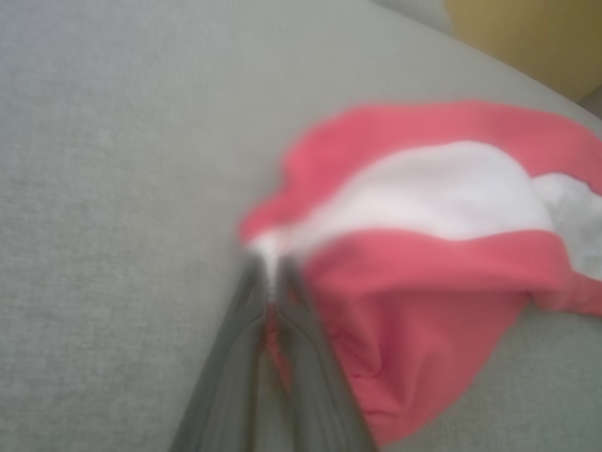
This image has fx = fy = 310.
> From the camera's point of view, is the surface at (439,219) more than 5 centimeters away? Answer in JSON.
{"answer": true}
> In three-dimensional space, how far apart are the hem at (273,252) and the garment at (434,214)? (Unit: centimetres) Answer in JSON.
{"answer_cm": 5.4}
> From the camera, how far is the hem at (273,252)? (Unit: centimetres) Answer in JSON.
{"answer_cm": 10.0}
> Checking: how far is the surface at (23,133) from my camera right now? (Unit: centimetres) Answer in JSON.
{"answer_cm": 10.0}
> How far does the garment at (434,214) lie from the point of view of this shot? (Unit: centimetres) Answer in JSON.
{"answer_cm": 10.5}
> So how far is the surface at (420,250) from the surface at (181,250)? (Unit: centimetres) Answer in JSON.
{"answer_cm": 7.9}
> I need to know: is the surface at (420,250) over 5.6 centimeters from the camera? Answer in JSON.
{"answer": true}
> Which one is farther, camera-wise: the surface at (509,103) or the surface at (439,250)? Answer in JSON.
{"answer": "surface at (509,103)"}
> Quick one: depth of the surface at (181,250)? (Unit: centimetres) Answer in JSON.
{"answer_cm": 10.6}
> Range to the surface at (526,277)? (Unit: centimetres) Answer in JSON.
{"answer_cm": 9.4}
